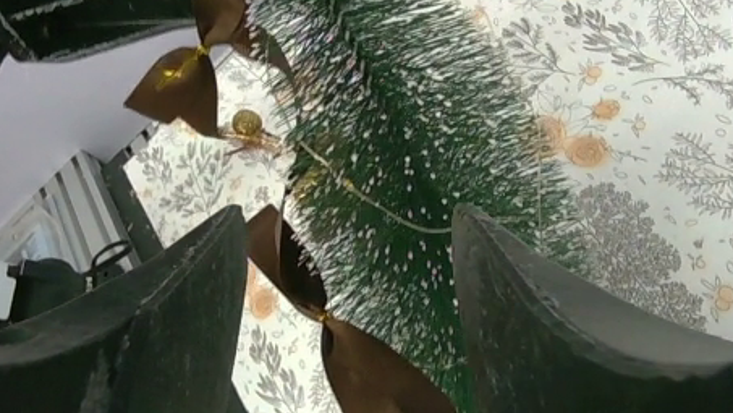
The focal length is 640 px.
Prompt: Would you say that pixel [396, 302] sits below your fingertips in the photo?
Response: Yes

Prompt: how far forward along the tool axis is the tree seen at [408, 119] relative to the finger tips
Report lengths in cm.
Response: Roughly 5.0cm

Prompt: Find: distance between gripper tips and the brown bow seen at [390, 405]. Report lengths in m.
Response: Roughly 0.072m

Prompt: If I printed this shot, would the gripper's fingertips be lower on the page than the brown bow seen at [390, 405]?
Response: No

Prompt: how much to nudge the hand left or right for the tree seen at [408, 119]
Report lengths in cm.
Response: Right 1.9cm

